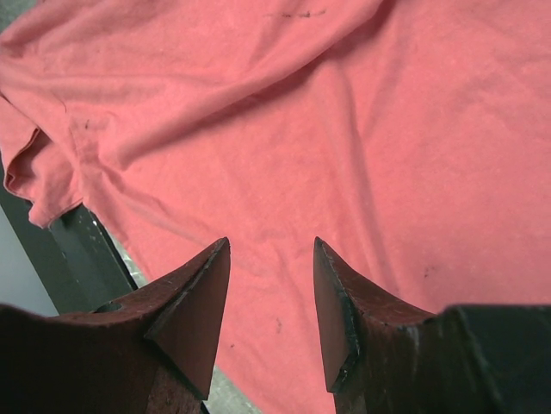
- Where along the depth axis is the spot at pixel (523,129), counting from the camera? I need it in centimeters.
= 23
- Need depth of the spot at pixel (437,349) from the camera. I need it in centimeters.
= 4
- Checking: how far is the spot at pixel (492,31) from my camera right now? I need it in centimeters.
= 23
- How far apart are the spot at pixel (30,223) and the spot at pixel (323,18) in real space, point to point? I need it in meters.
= 0.40
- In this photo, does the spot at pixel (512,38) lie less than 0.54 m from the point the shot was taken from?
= Yes
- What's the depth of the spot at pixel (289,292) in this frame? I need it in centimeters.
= 30
